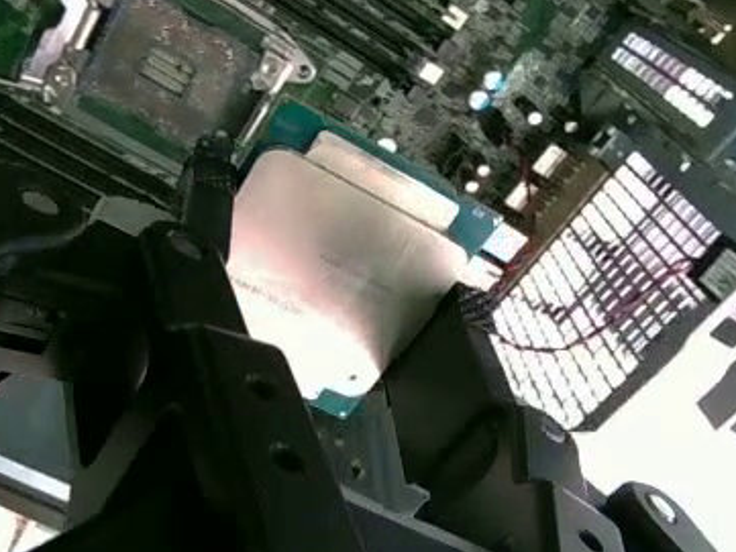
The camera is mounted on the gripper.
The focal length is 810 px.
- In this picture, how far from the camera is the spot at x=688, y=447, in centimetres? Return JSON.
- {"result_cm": 47.4}
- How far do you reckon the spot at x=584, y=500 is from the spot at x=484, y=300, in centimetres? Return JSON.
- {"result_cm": 5.0}
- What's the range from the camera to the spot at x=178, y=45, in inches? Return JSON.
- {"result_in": 12.5}
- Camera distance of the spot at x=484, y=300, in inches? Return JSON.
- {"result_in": 5.9}
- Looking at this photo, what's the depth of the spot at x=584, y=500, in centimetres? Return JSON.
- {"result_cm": 10.8}
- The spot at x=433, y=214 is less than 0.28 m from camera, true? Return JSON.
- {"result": true}
